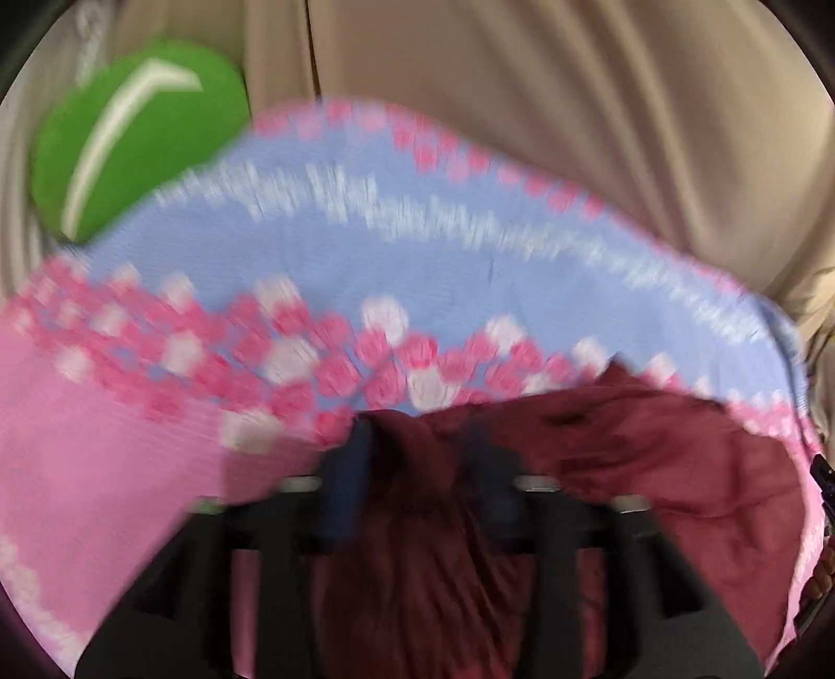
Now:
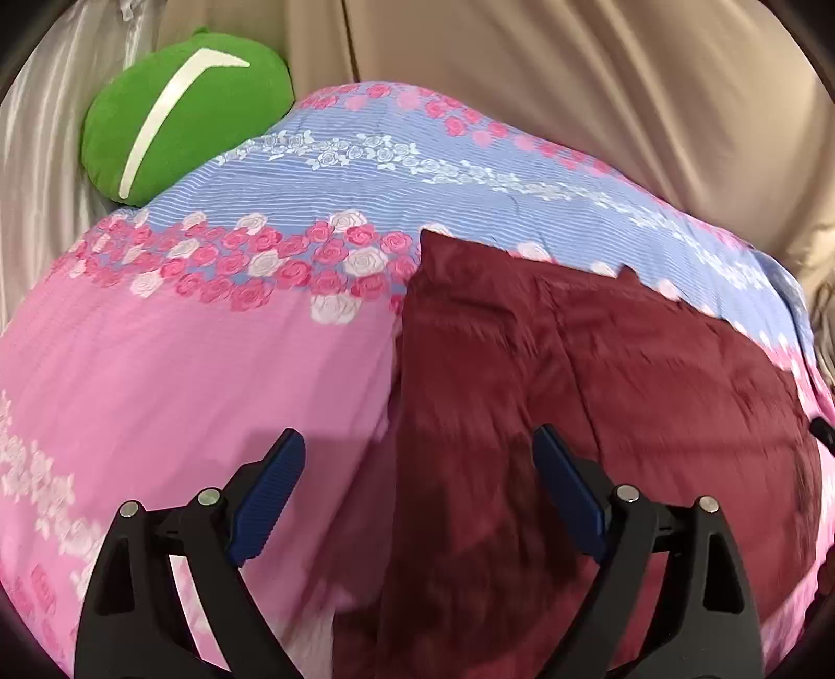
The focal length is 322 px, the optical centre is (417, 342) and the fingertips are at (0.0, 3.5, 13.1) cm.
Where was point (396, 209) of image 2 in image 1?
[339, 277]
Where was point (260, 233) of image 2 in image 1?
[183, 307]
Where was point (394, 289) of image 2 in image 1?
[321, 406]
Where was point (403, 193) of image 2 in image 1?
[351, 254]
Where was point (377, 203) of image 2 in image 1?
[316, 269]
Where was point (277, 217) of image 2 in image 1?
[204, 284]
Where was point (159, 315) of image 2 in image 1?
[79, 410]
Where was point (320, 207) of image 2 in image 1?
[249, 272]
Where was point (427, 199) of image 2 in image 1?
[379, 262]
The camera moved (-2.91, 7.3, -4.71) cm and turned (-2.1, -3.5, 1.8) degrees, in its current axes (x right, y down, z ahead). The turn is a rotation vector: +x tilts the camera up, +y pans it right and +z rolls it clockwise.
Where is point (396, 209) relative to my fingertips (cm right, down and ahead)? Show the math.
Match in image 1: (339, 277)
Lens distortion: too large to triangulate
Estimated depth ≈ 30.1 cm
Right of the camera ≈ -2.0 cm
Down from the camera ≈ -13.3 cm
Offset = (right, down, depth) - fingertips = (-2.0, -13.3, 30.1) - (0.0, 3.5, 13.1) = (-2.0, -16.8, 17.0) cm
Between the fingers? no
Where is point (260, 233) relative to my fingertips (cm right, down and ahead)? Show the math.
Match in image 1: (183, 307)
Lens distortion: too large to triangulate
Estimated depth ≈ 26.5 cm
Right of the camera ≈ -14.8 cm
Down from the camera ≈ -10.3 cm
Offset = (right, down, depth) - fingertips = (-14.8, -10.3, 26.5) - (0.0, 3.5, 13.1) = (-14.8, -13.8, 13.4) cm
Between the fingers? no
